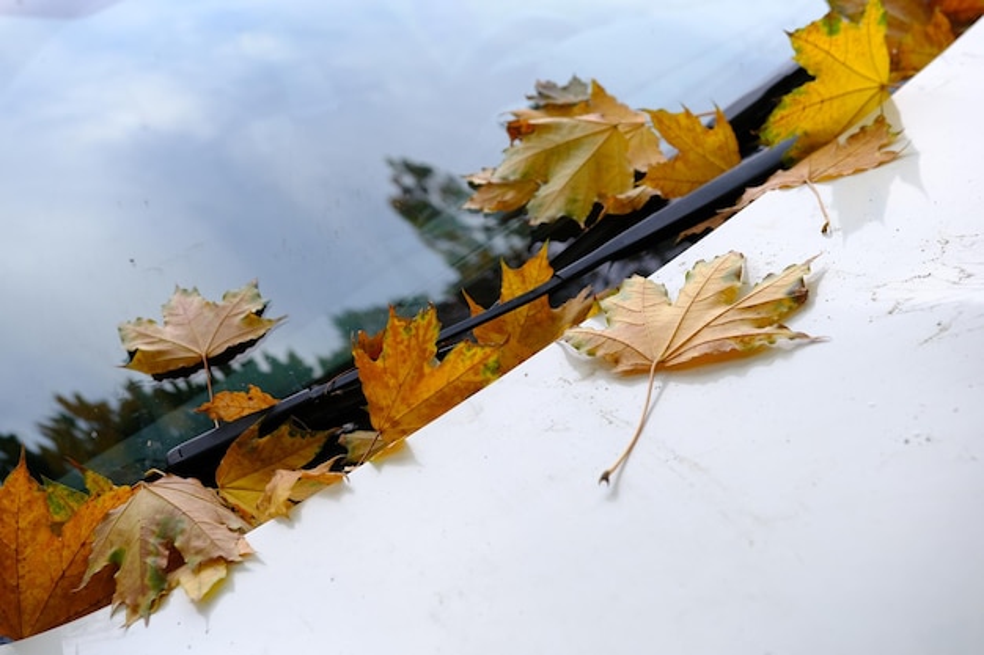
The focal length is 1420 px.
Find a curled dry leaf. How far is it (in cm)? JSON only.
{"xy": [690, 322], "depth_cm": 83.7}
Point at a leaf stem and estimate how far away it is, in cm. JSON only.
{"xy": [637, 429], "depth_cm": 79.0}
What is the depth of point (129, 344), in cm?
93.7
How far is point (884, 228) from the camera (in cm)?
87.7
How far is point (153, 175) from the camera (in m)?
1.08
